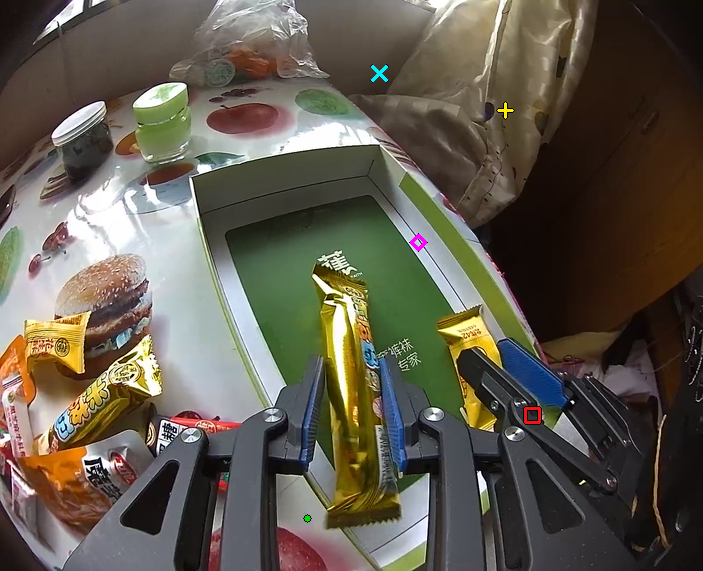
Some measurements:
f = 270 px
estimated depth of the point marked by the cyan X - 18.3 in.
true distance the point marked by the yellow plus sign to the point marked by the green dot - 24.7 in.
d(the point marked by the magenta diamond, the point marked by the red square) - 5.7 in.
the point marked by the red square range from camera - 3.6 in.
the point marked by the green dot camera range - 4.1 in.
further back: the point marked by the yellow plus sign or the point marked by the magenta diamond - The point marked by the yellow plus sign.
